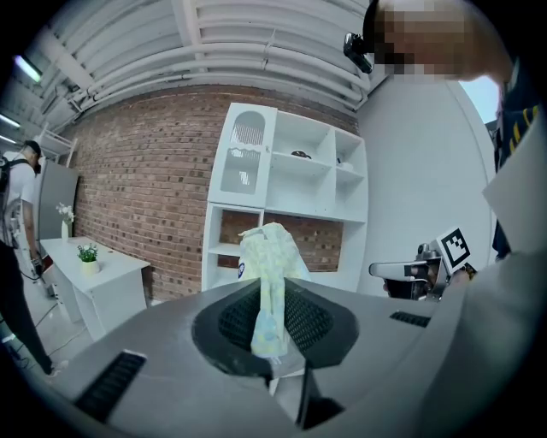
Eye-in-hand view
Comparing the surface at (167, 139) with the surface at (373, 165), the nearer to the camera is the surface at (167, 139).
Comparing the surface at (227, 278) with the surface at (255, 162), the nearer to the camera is the surface at (255, 162).
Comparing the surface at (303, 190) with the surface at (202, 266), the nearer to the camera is the surface at (202, 266).
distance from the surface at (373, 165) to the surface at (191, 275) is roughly one thousand nine hundred eighty-three millimetres
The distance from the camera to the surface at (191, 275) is eight hundred eighty-five millimetres.
